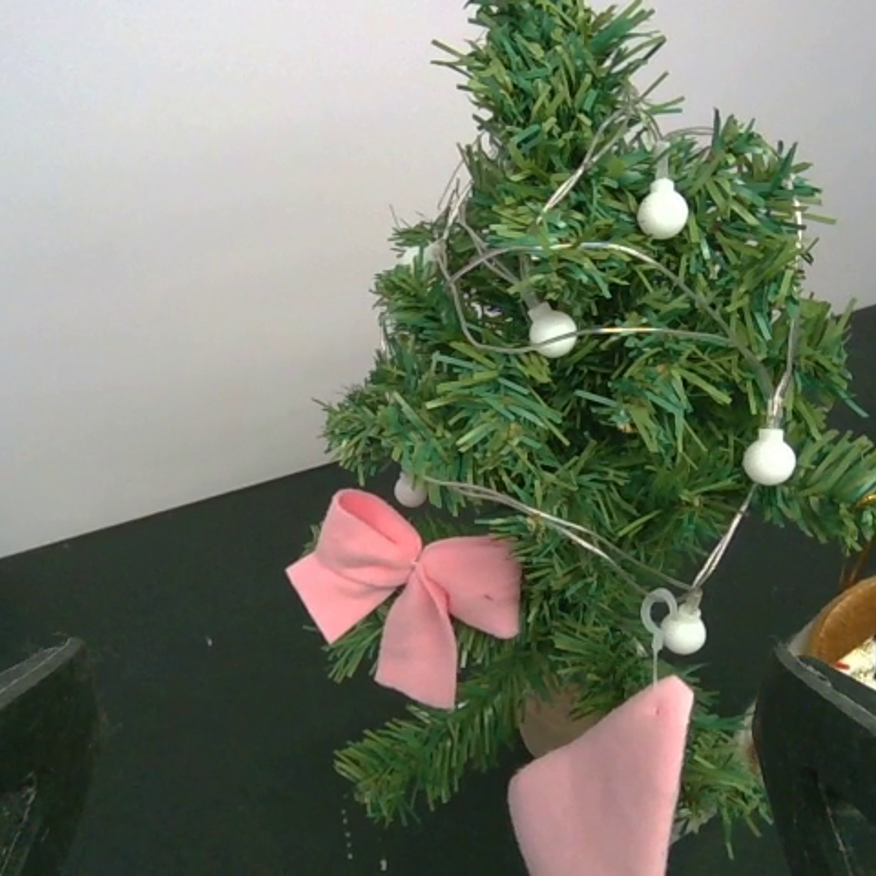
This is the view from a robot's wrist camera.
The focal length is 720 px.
Prompt: Should I advise someone starting from the white bead seen at (771, 460) to search to the right in the image for the pink bow? Format: JSON
Response: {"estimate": "no"}

Prompt: To push the white bead seen at (771, 460) out of the shot without it ever being centred, should the camera turn right or left? Format: JSON
Response: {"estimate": "left"}

